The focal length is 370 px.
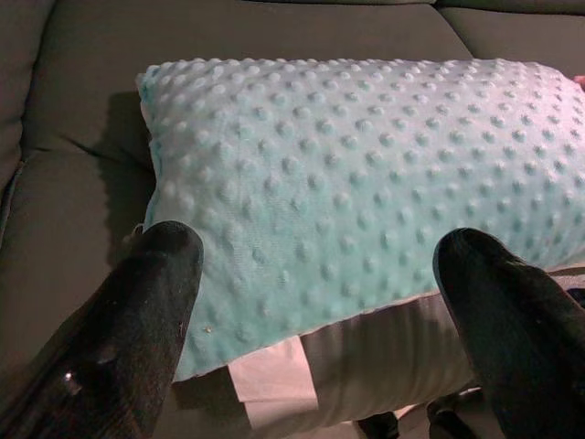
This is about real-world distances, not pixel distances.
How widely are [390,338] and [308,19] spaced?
381mm

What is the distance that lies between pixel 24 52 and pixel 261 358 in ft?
1.085

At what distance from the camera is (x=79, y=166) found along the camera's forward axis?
0.934ft

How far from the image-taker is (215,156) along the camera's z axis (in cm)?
21.4

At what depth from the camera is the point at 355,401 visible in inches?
10.89

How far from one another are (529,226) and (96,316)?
0.880 ft

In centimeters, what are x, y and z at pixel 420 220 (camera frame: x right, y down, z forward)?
(7.4, -0.1, 22.7)

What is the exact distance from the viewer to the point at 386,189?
0.733 feet

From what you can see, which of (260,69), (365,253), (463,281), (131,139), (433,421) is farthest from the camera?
(433,421)

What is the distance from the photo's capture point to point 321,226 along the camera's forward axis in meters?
0.209

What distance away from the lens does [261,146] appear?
218mm

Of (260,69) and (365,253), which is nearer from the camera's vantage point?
(365,253)

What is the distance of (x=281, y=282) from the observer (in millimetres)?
203

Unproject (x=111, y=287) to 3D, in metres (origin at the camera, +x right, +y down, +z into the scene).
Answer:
(-0.036, 0.012, 0.070)

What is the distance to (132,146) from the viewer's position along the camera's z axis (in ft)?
1.002

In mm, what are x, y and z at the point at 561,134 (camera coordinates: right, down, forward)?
(193, -64, 271)

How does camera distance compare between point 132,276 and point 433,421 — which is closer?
point 132,276

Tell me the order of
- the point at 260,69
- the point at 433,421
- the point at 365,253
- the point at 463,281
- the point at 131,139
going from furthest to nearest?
the point at 433,421, the point at 131,139, the point at 260,69, the point at 365,253, the point at 463,281

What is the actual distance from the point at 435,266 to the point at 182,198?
0.153m

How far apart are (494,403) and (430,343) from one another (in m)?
0.230

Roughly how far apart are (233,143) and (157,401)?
0.540 feet

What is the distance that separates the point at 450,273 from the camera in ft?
0.313

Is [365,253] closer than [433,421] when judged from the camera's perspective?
Yes
